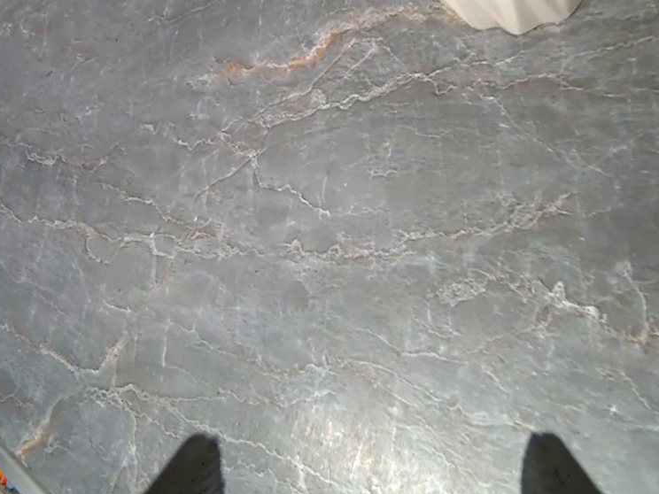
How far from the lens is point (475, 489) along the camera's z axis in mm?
245

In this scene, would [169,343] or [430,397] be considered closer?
[430,397]

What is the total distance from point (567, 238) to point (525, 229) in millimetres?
16

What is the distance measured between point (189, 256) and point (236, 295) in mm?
39

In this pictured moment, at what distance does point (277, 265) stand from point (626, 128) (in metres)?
0.17

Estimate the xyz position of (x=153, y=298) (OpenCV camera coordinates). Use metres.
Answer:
(-0.096, 0.024, 0.348)

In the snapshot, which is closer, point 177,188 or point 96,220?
point 177,188

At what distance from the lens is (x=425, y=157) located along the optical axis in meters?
0.26

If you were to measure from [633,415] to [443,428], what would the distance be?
0.07 meters

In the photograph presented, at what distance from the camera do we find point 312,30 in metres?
0.30

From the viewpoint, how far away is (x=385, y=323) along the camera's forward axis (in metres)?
0.27

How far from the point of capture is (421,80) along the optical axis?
0.875ft

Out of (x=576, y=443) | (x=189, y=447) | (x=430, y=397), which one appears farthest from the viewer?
(x=430, y=397)

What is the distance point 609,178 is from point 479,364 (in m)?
0.09

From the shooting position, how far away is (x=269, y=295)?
304mm

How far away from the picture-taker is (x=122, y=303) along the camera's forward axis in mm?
361

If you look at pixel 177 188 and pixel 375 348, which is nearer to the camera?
pixel 375 348

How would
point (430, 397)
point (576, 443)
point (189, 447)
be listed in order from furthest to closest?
point (430, 397) → point (576, 443) → point (189, 447)

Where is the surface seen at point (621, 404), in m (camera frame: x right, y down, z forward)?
(0.104, 0.050, 0.218)

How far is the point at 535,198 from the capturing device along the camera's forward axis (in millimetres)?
236

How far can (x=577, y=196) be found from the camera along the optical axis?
0.23 m

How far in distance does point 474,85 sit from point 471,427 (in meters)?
0.13

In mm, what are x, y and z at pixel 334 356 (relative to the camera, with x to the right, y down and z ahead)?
(4, 44, 283)
